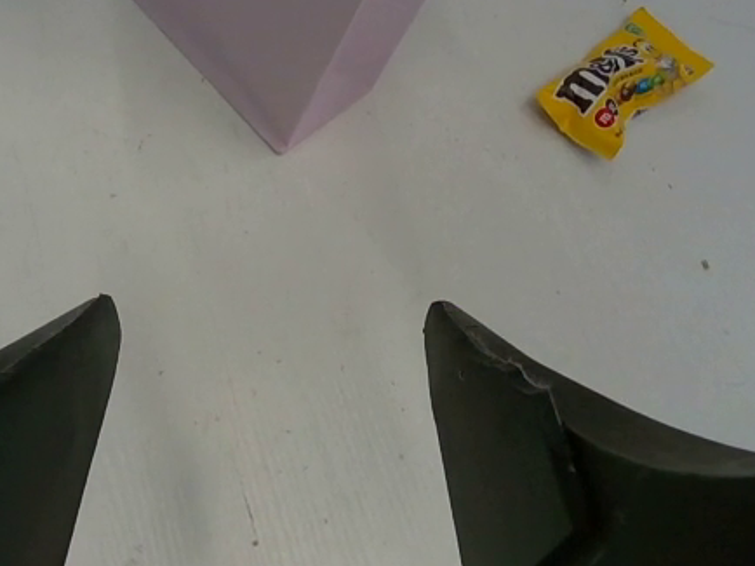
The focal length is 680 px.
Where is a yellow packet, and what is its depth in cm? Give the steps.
Location: (637, 67)
Opposite edges: (593, 49), (647, 109)
Size in the image = sqrt((647 - 593)**2 + (109 - 49)**2) = 81 px
Actual size ~ 5.4 cm
Distance from the camera = focal length * actual size / size in the image = 680 * 5.4 / 81 = 45.3 cm
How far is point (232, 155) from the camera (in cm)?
38.1
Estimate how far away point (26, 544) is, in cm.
10.1
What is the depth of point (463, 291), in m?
0.39
